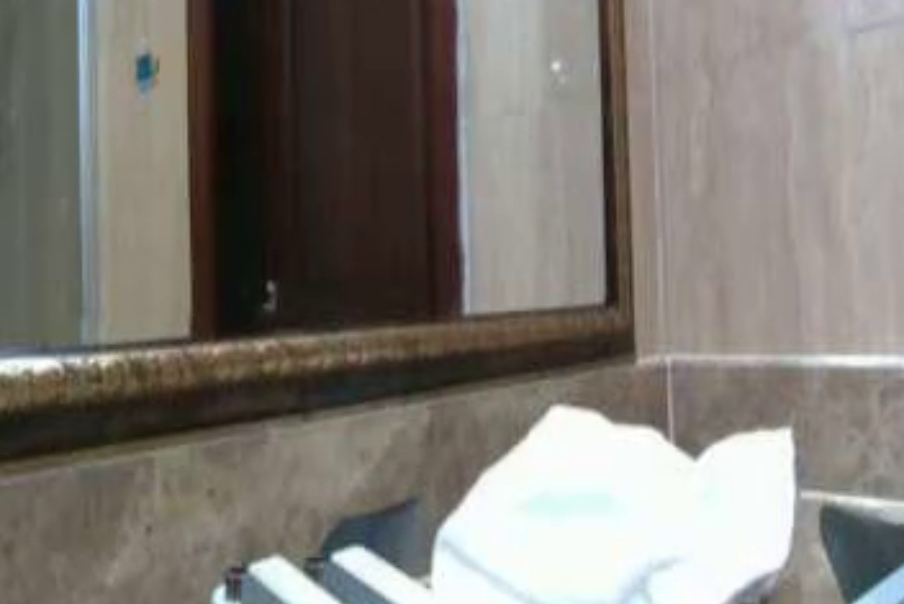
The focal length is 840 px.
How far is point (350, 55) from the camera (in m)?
1.673
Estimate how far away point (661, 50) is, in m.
1.147
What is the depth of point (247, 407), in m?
0.623
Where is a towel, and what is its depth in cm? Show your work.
Pixel: (597, 520)
Edge pixels: (460, 504), (793, 532)
Size in pixels = sqrt((793 - 460)^2 + (532 - 504)^2) = 334 px
Physical size: about 25.1 cm
Depth = focal length * physical size / size in pixels = 840 * 25.1 / 334 = 63.1 cm
